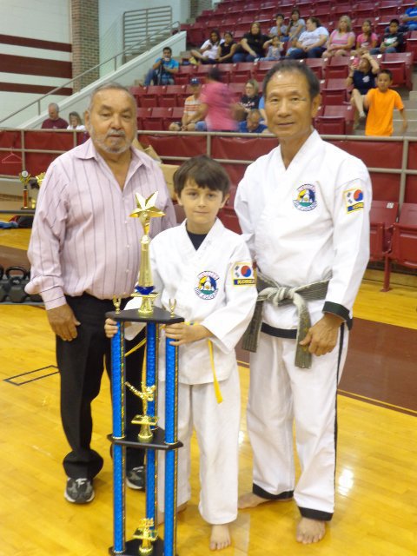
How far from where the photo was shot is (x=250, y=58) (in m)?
11.7

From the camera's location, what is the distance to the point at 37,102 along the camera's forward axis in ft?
44.2

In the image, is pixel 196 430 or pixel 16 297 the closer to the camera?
pixel 196 430

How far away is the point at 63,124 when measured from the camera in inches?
433

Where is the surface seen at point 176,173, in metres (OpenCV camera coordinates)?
(-0.11, -0.35, 2.03)

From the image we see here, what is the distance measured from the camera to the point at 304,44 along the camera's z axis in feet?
34.8

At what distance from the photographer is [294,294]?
6.81 ft

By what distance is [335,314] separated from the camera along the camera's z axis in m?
1.97

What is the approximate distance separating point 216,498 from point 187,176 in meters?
1.12

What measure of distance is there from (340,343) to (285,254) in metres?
0.37

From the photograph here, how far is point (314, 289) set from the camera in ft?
6.81

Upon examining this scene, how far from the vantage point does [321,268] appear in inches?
81.7

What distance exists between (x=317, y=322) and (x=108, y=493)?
1.16 meters

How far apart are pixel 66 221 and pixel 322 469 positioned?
1.29 meters

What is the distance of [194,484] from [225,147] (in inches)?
217

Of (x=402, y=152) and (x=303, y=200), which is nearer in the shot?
(x=303, y=200)

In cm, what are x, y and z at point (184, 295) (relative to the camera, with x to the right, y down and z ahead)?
(-8, 6, 202)

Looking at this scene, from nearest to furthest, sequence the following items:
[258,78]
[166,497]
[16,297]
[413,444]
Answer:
1. [166,497]
2. [413,444]
3. [16,297]
4. [258,78]

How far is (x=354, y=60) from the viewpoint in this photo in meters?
9.07

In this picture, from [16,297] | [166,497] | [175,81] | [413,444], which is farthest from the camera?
[175,81]

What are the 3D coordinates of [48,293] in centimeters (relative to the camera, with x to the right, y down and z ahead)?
(-58, 6, 221)

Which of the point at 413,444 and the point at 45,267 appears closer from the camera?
the point at 45,267

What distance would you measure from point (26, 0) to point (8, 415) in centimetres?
1281
